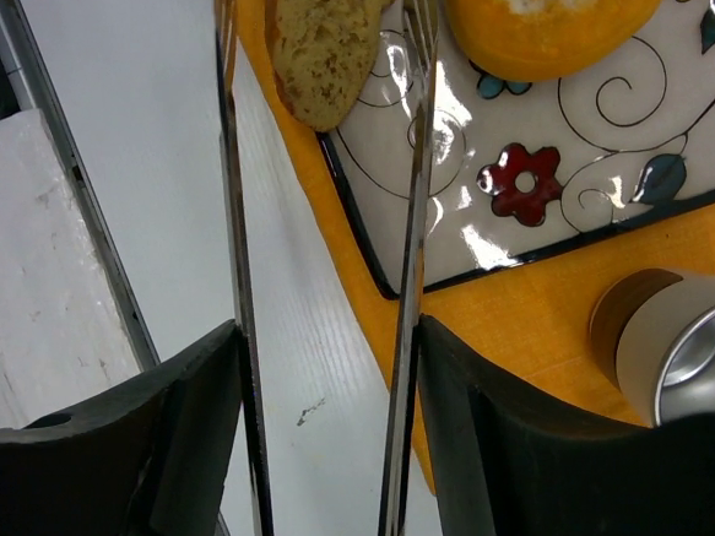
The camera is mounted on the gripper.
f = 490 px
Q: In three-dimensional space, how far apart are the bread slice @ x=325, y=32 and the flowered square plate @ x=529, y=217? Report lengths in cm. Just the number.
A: 12.1
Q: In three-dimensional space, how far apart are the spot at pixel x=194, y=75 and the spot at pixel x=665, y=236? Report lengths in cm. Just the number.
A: 24.4
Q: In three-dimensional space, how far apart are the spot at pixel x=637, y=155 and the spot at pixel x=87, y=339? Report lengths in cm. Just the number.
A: 30.4
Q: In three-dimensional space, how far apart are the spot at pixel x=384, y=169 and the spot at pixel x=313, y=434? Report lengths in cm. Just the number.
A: 15.3
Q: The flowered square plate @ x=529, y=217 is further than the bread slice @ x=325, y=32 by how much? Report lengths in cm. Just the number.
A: 3.2
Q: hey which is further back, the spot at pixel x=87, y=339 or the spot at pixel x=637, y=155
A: spot at pixel x=87, y=339
